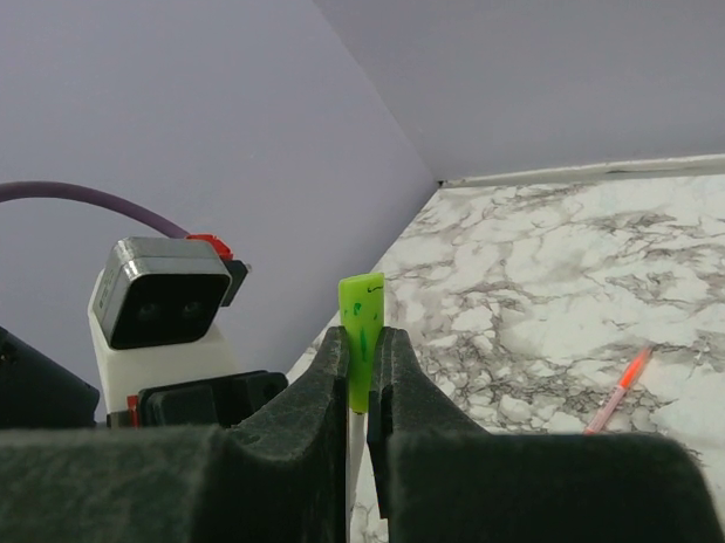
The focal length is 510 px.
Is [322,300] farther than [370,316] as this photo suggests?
Yes

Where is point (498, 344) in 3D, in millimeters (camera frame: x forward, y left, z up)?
(550, -150, -81)

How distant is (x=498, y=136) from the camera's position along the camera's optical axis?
2.526 feet

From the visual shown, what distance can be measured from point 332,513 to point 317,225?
77.0cm

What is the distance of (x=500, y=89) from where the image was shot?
27.40 inches

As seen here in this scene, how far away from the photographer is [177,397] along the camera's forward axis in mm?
191

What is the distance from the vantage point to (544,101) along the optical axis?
663 mm

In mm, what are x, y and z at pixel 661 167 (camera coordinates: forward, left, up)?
(596, -365, 127)

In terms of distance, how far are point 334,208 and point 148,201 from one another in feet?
0.933

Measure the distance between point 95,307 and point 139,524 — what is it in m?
0.199

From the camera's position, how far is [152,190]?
68.6cm

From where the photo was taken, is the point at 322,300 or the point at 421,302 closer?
the point at 421,302

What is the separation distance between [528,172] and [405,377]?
2.396 feet

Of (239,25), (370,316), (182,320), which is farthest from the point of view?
(239,25)

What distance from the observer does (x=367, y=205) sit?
34.59 inches

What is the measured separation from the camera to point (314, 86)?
2.643 feet

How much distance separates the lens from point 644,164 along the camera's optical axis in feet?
2.027

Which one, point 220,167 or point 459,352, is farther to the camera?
point 220,167

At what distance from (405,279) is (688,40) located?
0.448 metres

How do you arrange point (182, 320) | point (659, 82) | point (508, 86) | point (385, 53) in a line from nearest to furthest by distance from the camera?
point (182, 320), point (659, 82), point (508, 86), point (385, 53)

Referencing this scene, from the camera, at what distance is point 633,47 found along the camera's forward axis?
1.749ft

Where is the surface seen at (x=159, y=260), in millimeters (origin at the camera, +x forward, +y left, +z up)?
(196, 76, 4)

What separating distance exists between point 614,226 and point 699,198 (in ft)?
0.295
